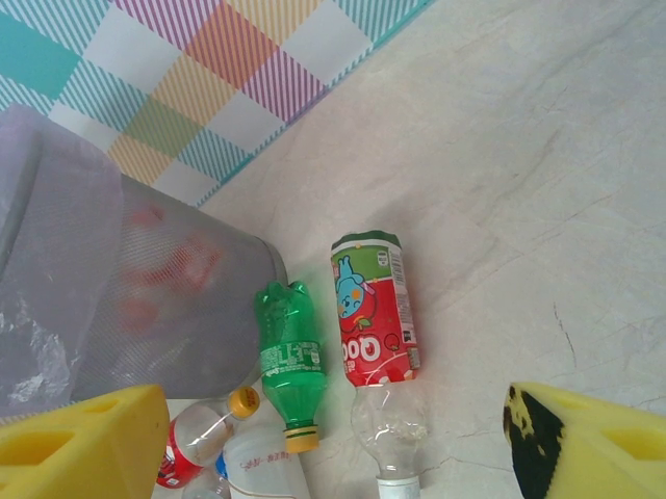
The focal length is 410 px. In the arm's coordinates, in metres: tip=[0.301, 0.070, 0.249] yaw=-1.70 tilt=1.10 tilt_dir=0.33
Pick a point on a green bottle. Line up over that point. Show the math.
Green bottle: at (288, 357)
Spot straight below the gripper: (589, 434)
Offset right in the picture ≈ -0.218 m
Offset up in the picture ≈ 0.073 m
Picture right, in the arm's axes = (cos(yaw), sin(yaw)) = (cos(-1.70), sin(-1.70)) = (-0.129, -0.992)
Picture up, in the arm's axes = (-sin(yaw), cos(yaw)) = (0.992, -0.129)
Move = offset right × picture right + offset up × picture up = -0.218 × (-0.129, -0.992) + 0.073 × (0.992, -0.129) = (0.101, 0.207) m
New position = tip + move = (0.301, 0.070) + (0.101, 0.207) = (0.402, 0.277) m
Distance to move = √(0.101² + 0.207²) = 0.230 m
Already lined up (within 0.02 m)? 0.230 ≥ 0.02, so no
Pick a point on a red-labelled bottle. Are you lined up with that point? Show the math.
Red-labelled bottle: at (375, 313)
Spot straight below the gripper: (589, 434)
Offset right in the picture ≈ -0.112 m
Offset up in the picture ≈ 0.089 m
Picture right, in the arm's axes = (cos(yaw), sin(yaw)) = (cos(-1.70), sin(-1.70)) = (-0.129, -0.992)
Picture up, in the arm's axes = (-sin(yaw), cos(yaw)) = (0.992, -0.129)
Move = offset right × picture right + offset up × picture up = -0.112 × (-0.129, -0.992) + 0.089 × (0.992, -0.129) = (0.103, 0.100) m
New position = tip + move = (0.301, 0.070) + (0.103, 0.100) = (0.404, 0.170) m
Distance to move = √(0.103² + 0.100²) = 0.144 m
Lined up (within 0.02 m)? 0.144 ≥ 0.02, so no
